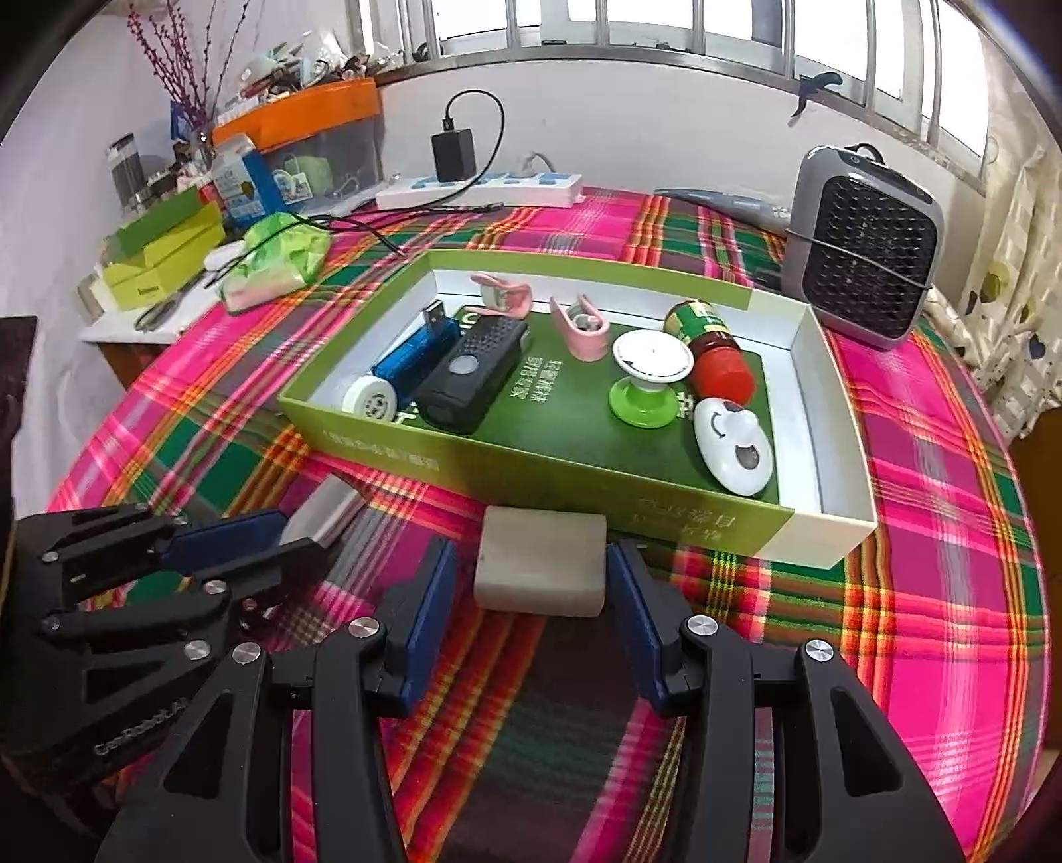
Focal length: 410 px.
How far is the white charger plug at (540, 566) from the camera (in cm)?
13.0
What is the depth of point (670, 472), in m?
0.16
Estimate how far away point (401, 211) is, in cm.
41.1
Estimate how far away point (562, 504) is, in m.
0.14
